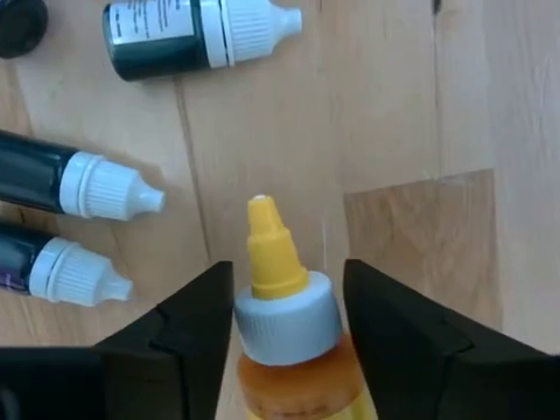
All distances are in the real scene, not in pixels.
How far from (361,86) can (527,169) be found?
5.8cm

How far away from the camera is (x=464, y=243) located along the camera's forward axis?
0.122m

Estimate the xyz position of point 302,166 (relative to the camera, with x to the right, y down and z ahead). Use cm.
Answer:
(0.7, -1.3, 11.4)

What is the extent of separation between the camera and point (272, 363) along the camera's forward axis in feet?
0.300

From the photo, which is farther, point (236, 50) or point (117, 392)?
point (236, 50)

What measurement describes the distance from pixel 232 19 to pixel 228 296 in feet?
0.220

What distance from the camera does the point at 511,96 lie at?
0.115 metres

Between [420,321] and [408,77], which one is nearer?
[420,321]

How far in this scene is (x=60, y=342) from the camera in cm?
11.8

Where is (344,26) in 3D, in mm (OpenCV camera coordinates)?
(18, -52, 108)

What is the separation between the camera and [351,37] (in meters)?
0.108

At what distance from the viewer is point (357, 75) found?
0.362 feet

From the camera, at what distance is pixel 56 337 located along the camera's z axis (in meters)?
0.117

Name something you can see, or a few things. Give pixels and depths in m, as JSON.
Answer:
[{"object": "yellow nozzle", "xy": [275, 257], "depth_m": 0.094}]

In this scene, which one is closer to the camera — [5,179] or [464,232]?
[5,179]

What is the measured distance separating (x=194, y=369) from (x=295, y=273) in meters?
0.038

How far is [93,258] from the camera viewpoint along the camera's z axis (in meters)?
0.103
